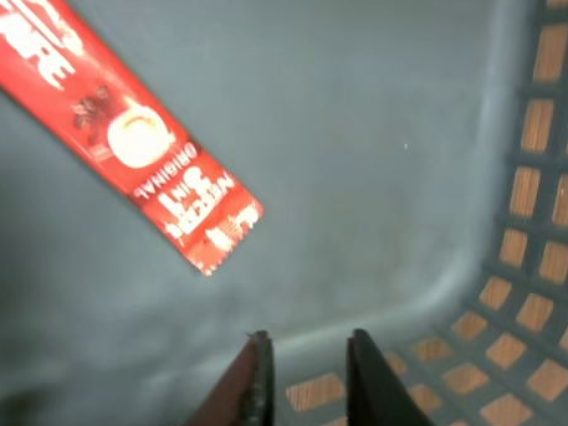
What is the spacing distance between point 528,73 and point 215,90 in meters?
0.156

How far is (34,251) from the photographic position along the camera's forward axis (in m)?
0.137

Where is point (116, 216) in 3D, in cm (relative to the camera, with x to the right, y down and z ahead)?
(-5.8, 0.1, 14.4)

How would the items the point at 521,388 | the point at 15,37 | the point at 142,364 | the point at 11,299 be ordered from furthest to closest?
the point at 521,388, the point at 142,364, the point at 11,299, the point at 15,37

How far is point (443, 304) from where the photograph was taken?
221 millimetres

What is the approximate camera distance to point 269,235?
6.70 inches

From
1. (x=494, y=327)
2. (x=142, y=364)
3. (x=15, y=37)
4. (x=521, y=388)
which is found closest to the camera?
(x=15, y=37)

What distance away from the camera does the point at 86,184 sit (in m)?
0.137

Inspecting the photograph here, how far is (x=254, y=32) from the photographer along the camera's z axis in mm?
147

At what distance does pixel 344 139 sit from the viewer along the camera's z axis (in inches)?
6.86

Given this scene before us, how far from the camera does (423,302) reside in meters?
0.218

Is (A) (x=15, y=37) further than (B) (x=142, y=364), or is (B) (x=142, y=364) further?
(B) (x=142, y=364)

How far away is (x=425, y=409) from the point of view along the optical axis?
0.170 m

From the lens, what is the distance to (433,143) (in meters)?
0.194

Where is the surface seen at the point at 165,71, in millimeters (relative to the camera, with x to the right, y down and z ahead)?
(-40, -48, 139)

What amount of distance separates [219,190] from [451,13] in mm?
134

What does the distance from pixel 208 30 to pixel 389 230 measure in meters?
0.120

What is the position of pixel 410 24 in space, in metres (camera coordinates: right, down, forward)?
(0.056, -0.083, 0.172)

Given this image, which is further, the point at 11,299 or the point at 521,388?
the point at 521,388

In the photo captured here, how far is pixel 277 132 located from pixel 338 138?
2.9cm

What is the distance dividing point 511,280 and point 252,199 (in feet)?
0.493

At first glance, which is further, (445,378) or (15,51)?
(445,378)

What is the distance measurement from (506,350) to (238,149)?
0.548 feet
